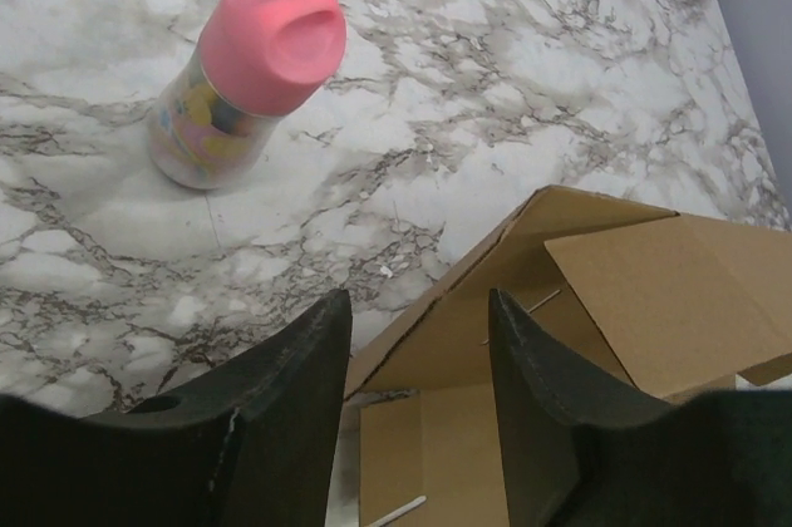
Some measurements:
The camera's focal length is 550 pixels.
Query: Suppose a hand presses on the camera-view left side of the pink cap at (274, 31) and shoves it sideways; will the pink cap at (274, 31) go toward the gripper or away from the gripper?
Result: Toward the gripper.
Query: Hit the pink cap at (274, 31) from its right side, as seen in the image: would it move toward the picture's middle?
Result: No.
